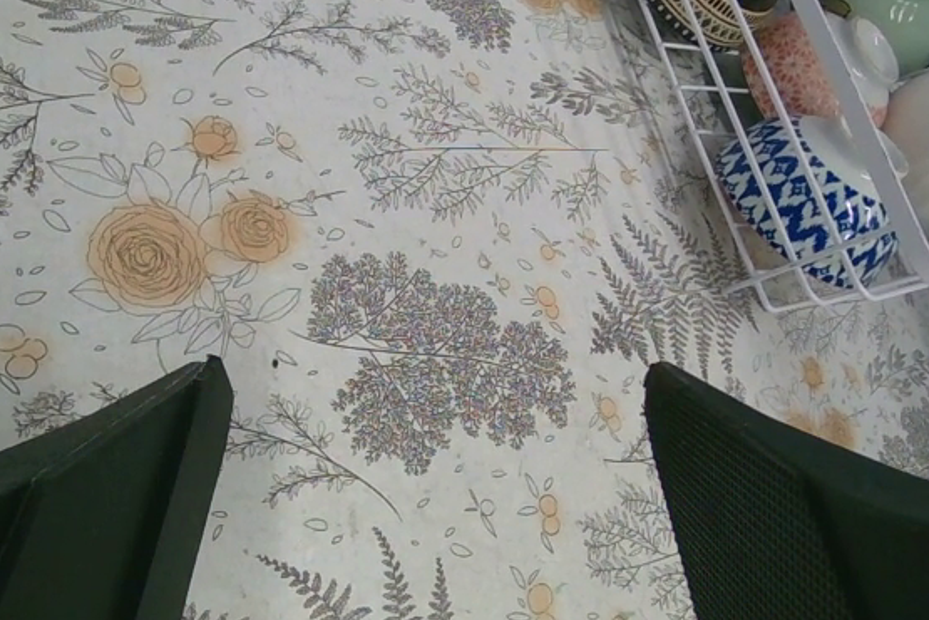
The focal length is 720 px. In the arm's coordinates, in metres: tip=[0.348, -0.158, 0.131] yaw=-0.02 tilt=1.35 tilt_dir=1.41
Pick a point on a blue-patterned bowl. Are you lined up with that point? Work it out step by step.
Blue-patterned bowl: pixel (849, 195)
Going straight down, the gripper lands at: (245, 464)
Gap right in the image ≈ 0.279 m
Gap up in the image ≈ 0.154 m
Image right, in the arm's axes = (cos(yaw), sin(yaw)) = (cos(-0.02), sin(-0.02)) = (1.000, -0.020)
Image up, in the arm's axes = (-sin(yaw), cos(yaw)) = (0.020, 1.000)
Move = gap right · image right + gap up · image up = 0.279 · (1.000, -0.020) + 0.154 · (0.020, 1.000) = (0.282, 0.148) m
New position = tip + move = (0.348, -0.158) + (0.282, 0.148) = (0.630, -0.010) m
Length of the move = √(0.282² + 0.148²) = 0.318 m
Lined up (within 0.02 m)? 0.318 ≥ 0.02, so no
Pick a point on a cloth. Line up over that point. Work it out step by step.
Cloth: pixel (278, 133)
Going straight down, the gripper lands at: (245, 464)
Gap right in the image ≈ -0.003 m
Gap up in the image ≈ 0.133 m
Image right, in the arm's axes = (cos(yaw), sin(yaw)) = (cos(-0.02), sin(-0.02)) = (1.000, -0.020)
Image up, in the arm's axes = (-sin(yaw), cos(yaw)) = (0.020, 1.000)
Move = gap right · image right + gap up · image up = -0.003 · (1.000, -0.020) + 0.133 · (0.020, 1.000) = (0.000, 0.133) m
New position = tip + move = (0.348, -0.158) + (0.000, 0.133) = (0.348, -0.025) m
Length of the move = √(0.000² + 0.133²) = 0.133 m
Lined up to begin with (within 0.02 m)? 0.133 ≥ 0.02, so no
